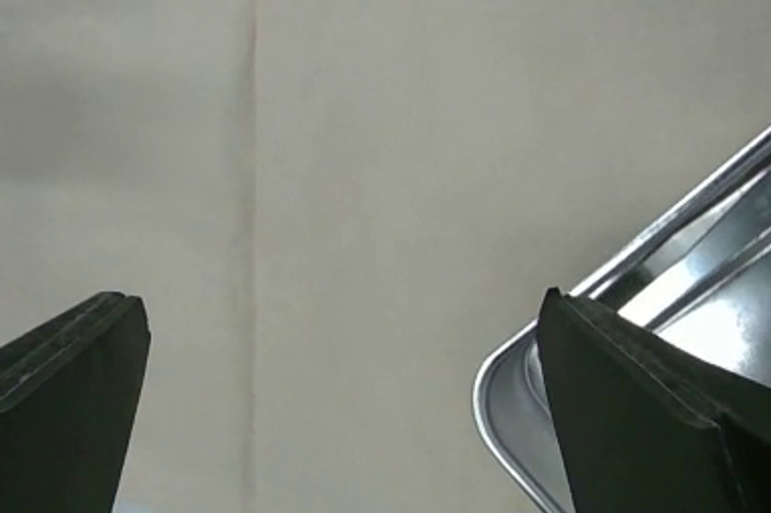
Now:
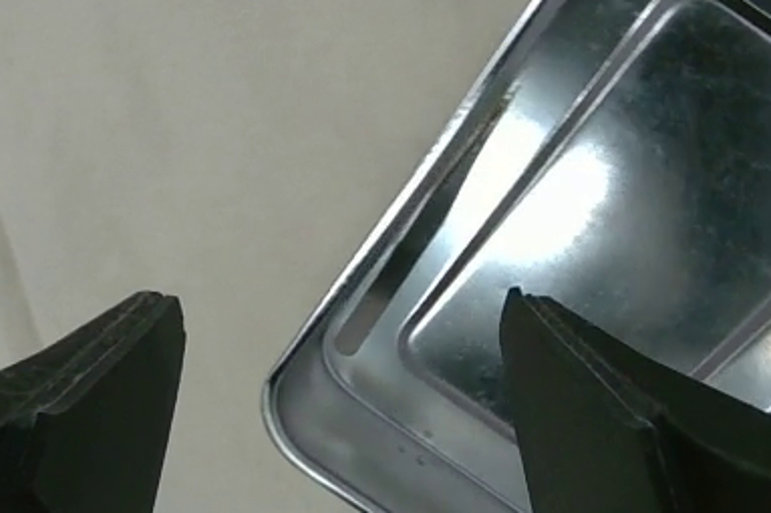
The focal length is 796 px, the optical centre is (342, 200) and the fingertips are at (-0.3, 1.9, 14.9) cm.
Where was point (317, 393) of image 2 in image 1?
[516, 394]
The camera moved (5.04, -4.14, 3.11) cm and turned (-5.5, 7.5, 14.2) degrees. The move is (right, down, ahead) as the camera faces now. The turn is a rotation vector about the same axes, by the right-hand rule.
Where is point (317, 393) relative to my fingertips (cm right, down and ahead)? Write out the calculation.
In image 1: (516, 394)
Lens distortion: small
Corrected for the turn = (516, 394) rotated by (5.5, -7.5, -14.2) degrees = (439, 278)
Shift in x = 439 - 317 = 122 px
Pixels from centre = 439 - 342 = 97 px
Depth = (focal length * move right - pixels from centre * move ahead) / shift = (796 * 5.04 - 97 * 3.11) / 122 = (4011.84 - 301.67) / 122 = 3710.17 / 122 = 30.4 cm
Right of the camera = (x - centre x) * depth / focal length = (317 - 342) * 30.4 / 796 = -1.0 cm
Down from the camera = (y - centre y) * depth / focal length = (393 - 200) * 30.4 / 796 = 7.4 cm
From the fingertips = (right, down, depth) - fingertips = (-1.0, 7.4, 30.4) - (-0.3, 1.9, 14.9) = (-0.7, 5.5, 15.5) cm
If I closed now, would that point be between the fingertips? no
